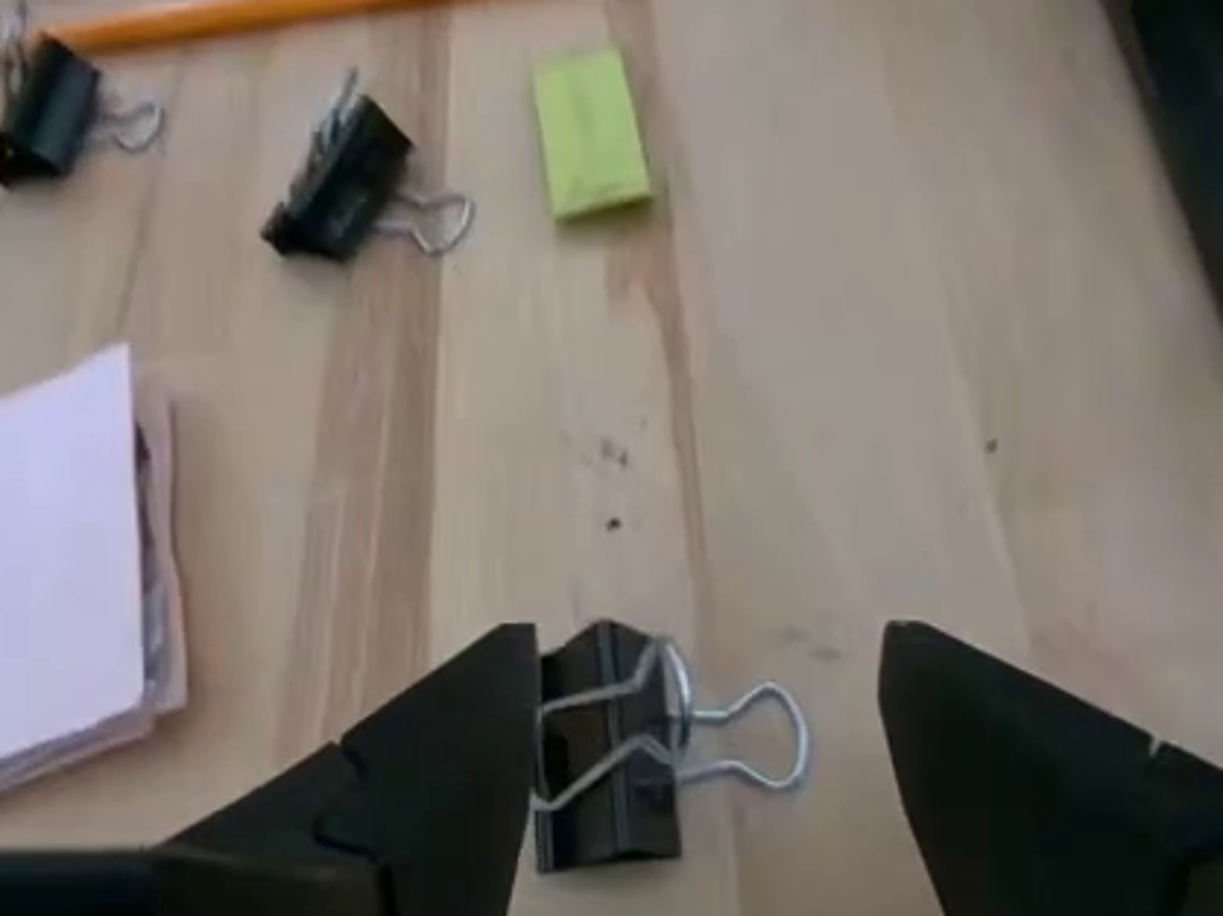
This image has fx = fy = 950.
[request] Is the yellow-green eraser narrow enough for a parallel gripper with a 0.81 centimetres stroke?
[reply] no
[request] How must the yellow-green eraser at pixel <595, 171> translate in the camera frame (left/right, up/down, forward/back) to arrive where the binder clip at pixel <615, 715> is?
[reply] right by 0.4 centimetres, down by 9.8 centimetres, back by 4.5 centimetres
